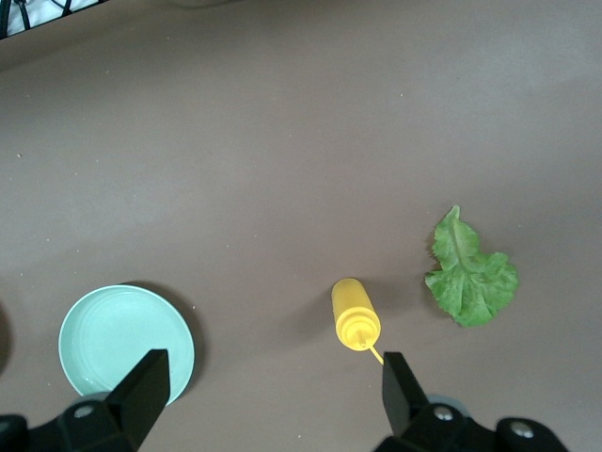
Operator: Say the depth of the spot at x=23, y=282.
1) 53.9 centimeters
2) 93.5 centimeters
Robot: 1) 53.9 centimeters
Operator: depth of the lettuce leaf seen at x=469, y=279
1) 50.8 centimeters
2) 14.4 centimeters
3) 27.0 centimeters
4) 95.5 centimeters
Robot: 1) 50.8 centimeters
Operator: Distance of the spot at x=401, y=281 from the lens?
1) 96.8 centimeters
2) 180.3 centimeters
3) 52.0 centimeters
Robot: 3) 52.0 centimeters
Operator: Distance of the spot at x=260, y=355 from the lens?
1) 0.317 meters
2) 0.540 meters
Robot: 2) 0.540 meters
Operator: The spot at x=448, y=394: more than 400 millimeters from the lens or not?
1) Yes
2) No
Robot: 1) Yes
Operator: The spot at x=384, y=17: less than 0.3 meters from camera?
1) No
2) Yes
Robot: 1) No
